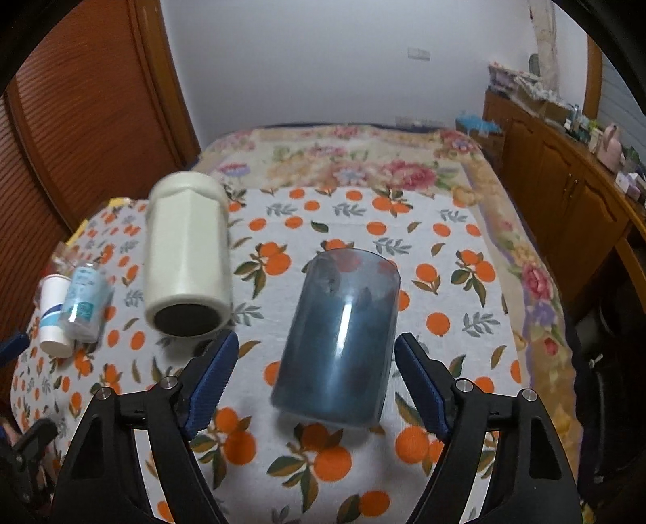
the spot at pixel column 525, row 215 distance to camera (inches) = 42.7
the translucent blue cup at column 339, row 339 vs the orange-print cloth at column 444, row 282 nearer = translucent blue cup
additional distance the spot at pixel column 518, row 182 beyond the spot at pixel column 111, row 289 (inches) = 34.4
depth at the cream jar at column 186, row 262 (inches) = 6.0
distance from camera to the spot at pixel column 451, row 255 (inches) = 8.7
